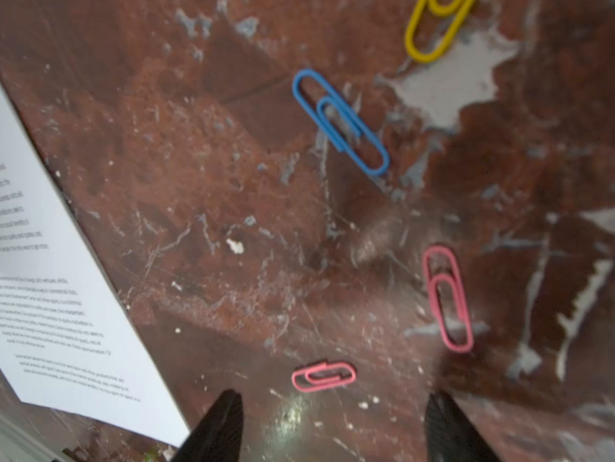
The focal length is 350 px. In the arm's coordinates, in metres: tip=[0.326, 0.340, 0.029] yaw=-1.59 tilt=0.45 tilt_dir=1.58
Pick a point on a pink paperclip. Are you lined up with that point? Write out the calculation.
Pink paperclip: at (438, 249)
Going straight down, the gripper lands at: (358, 355)
Gap right in the image ≈ 0.018 m
Gap up in the image ≈ 0.042 m
Image right, in the arm's axes = (cos(yaw), sin(yaw)) = (cos(-1.59), sin(-1.59)) = (-0.019, -1.000)
Image up, in the arm's axes = (-sin(yaw), cos(yaw)) = (1.000, -0.019)
Move = gap right · image right + gap up · image up = 0.018 · (-0.019, -1.000) + 0.042 · (1.000, -0.019) = (0.042, -0.019) m
New position = tip + move = (0.326, 0.340) + (0.042, -0.019) = (0.368, 0.321) m
Length of the move = √(0.042² + (-0.019)²) = 0.046 m
Lined up (within 0.02 m)? 0.046 ≥ 0.02, so no
